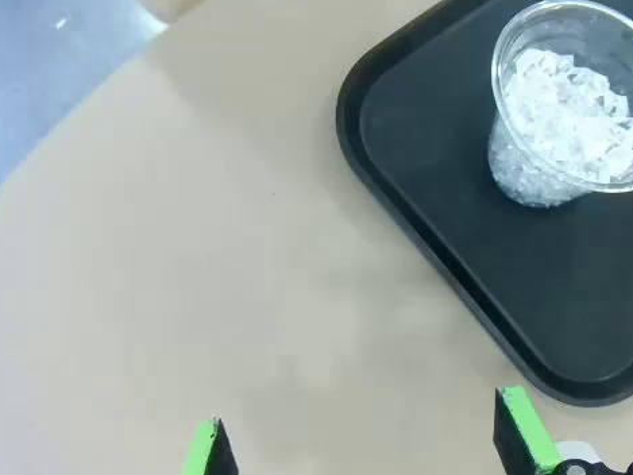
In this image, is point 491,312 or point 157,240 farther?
point 157,240

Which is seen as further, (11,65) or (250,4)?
(11,65)

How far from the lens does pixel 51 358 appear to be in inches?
12.34

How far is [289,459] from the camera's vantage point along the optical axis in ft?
0.910

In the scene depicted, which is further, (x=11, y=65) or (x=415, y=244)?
(x=11, y=65)

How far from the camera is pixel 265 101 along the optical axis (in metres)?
0.314

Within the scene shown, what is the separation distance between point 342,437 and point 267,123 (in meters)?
0.203

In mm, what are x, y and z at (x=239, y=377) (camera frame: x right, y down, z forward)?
(-48, 85, 290)

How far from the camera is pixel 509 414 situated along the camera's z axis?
114 millimetres

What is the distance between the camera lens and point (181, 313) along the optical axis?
0.302m

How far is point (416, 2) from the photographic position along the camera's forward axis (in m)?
0.310

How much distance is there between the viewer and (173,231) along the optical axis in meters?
0.311

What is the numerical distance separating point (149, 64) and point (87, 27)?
1157mm

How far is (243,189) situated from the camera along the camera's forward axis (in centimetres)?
30.7

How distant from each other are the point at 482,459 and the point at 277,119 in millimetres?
249

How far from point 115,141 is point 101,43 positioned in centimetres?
110.2

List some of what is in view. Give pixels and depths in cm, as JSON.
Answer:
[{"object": "shorter cup", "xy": [587, 100], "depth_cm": 20.6}]

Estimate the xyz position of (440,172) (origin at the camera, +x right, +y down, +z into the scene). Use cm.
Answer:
(7.5, -4.1, 28.8)
